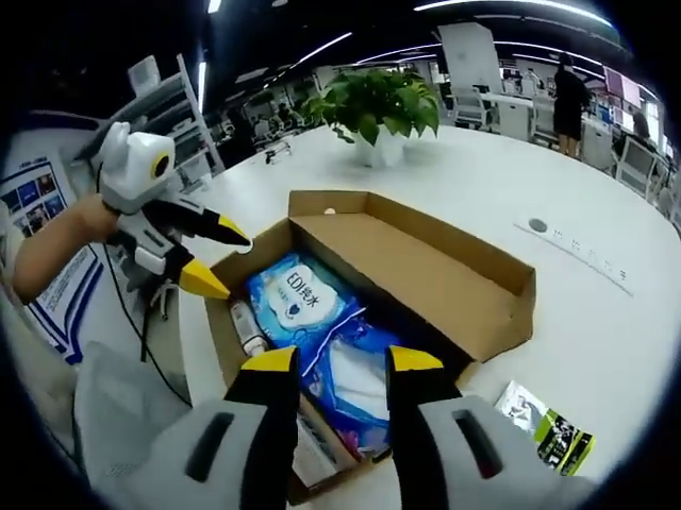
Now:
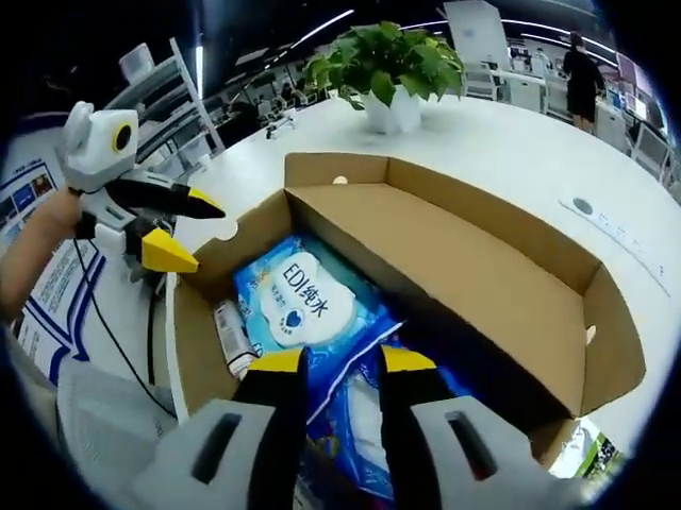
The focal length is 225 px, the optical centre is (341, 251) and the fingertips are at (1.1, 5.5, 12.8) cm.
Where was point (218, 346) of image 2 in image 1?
[235, 333]
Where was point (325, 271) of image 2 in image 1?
[317, 277]
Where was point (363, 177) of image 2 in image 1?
[347, 209]
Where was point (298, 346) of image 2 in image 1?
[297, 328]
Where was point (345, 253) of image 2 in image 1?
[332, 265]
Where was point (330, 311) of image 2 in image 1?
[320, 303]
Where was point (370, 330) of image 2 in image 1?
[345, 312]
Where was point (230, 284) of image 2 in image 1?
[243, 288]
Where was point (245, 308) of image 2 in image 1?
[256, 306]
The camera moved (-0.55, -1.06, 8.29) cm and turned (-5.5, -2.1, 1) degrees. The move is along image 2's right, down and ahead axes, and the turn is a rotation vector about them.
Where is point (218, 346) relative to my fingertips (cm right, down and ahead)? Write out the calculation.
In image 1: (235, 333)
Lens distortion: too large to triangulate
Depth ≈ 18.0 cm
Right of the camera ≈ -11.9 cm
Down from the camera ≈ 9.3 cm
From the fingertips = (right, down, depth) − fingertips = (-11.9, 9.3, 18.0) − (1.1, 5.5, 12.8) = (-13.0, 3.8, 5.2) cm
Between the fingers? no
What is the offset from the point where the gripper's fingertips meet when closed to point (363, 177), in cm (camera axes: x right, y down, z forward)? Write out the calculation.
In image 1: (347, 209)
Lens distortion: small
Without the rotation = (347, 209) rotated by (5.5, 2.1, -1) degrees = (355, 186)
Shift in y = 186 − 177 = 9 px, too small to triangulate
Depth ≈ 28.4 cm
Right of the camera ≈ 2.9 cm
Down from the camera ≈ -9.7 cm
From the fingertips = (right, down, depth) − fingertips = (2.9, -9.7, 28.4) − (1.1, 5.5, 12.8) = (1.8, -15.2, 15.6) cm
Between the fingers? no
